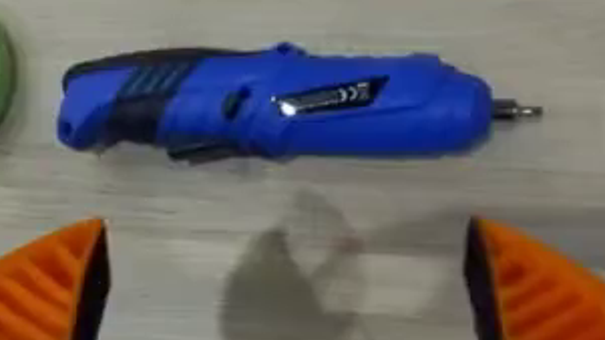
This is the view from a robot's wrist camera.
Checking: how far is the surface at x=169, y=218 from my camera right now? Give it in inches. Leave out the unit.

14.6

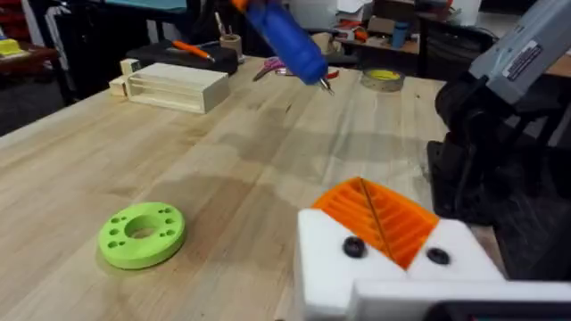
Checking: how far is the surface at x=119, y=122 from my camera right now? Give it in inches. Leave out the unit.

24.0

